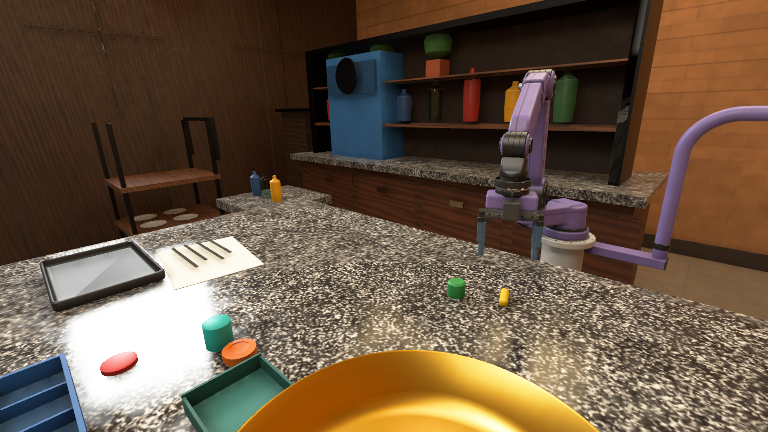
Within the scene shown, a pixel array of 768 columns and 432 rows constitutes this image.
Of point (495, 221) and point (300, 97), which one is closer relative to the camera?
point (495, 221)

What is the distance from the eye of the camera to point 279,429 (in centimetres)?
39.7

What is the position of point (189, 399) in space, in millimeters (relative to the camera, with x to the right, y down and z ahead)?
(-275, 260, 497)

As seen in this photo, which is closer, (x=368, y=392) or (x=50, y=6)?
(x=368, y=392)

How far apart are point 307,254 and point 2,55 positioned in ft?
12.126

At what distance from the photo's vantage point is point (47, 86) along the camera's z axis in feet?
10.106

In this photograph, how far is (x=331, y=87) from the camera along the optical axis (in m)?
3.075

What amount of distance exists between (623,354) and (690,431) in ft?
0.487

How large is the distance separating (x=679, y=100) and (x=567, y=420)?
3773 millimetres

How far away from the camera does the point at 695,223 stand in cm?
316.3

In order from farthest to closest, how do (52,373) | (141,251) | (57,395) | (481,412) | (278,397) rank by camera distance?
(141,251) → (52,373) → (57,395) → (481,412) → (278,397)

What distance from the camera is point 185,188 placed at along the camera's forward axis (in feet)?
13.266

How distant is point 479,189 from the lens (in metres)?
2.231

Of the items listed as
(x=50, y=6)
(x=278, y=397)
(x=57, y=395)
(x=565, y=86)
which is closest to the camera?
(x=278, y=397)

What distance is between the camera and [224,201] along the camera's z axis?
2464 millimetres

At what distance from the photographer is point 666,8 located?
297.3cm

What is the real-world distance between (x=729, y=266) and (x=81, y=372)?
13.845ft

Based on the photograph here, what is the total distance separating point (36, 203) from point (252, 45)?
107.84 inches

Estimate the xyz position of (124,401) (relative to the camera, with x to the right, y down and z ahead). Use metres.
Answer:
(-0.386, 0.276, 0.522)

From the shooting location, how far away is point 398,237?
1.158m

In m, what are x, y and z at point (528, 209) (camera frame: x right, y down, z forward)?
(0.277, -0.012, 0.673)

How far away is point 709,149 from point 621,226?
2.125m
